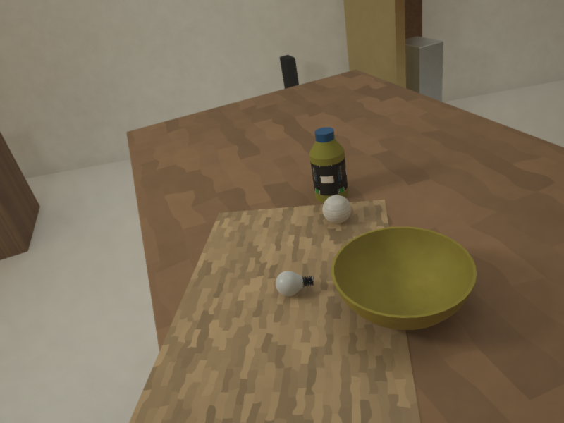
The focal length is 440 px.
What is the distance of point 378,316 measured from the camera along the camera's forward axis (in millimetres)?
430

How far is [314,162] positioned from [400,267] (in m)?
0.228

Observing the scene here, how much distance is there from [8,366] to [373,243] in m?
1.866

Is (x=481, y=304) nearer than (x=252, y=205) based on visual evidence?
Yes

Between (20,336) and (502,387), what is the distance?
2104 millimetres

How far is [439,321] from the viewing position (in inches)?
16.97

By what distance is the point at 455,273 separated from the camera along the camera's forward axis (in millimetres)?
495

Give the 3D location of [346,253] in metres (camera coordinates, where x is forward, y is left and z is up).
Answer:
(0.529, -0.078, -0.051)

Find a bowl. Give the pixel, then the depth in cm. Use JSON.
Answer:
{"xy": [404, 276], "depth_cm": 53.5}

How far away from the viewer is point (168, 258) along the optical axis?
662 millimetres

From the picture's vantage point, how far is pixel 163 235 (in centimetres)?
71.8

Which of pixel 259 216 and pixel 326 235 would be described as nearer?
pixel 326 235

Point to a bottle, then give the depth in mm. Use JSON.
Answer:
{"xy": [328, 166], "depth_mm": 682}

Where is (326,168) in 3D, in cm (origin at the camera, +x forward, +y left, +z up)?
(68.5, -6.9, 6.7)

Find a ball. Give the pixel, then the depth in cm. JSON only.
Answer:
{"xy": [336, 209], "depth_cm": 63.8}

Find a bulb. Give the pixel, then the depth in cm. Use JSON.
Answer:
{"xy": [292, 283], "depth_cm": 52.9}

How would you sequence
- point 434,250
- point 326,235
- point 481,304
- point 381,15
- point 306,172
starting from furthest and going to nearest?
point 381,15 > point 306,172 > point 326,235 > point 434,250 > point 481,304

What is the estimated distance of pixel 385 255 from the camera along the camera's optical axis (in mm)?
548

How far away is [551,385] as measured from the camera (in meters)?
0.394

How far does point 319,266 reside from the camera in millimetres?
587

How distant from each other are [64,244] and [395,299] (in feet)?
8.205
